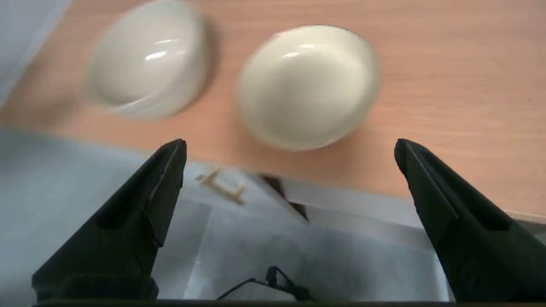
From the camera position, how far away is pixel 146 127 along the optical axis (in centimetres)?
38.6

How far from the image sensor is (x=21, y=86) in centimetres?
42.6

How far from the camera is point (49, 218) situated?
494mm

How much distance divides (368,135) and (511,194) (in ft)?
0.41

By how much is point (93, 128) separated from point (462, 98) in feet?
1.58

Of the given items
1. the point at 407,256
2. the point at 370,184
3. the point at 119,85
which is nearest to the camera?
the point at 370,184

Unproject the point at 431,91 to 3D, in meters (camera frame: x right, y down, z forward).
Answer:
(0.166, -0.065, 0.287)

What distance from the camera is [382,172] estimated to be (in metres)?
0.26

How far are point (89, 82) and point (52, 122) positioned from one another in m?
0.19

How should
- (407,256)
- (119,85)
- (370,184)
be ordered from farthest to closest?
(407,256), (119,85), (370,184)

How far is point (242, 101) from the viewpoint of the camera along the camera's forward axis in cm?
32.0

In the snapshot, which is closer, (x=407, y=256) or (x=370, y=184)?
(x=370, y=184)

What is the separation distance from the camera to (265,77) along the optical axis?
13.37 inches

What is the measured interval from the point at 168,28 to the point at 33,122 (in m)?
0.28

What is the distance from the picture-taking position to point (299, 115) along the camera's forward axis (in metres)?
0.32

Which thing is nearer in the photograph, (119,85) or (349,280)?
(119,85)

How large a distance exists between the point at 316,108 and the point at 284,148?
67 mm

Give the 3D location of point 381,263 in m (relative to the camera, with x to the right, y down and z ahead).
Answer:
(0.372, 0.367, 0.930)

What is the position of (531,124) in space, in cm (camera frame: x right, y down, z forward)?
(23.0, -2.6, 24.4)

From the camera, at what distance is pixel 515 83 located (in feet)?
0.87

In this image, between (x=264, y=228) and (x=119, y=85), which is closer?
(x=119, y=85)

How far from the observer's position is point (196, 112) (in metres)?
0.37

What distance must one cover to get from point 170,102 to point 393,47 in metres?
0.27
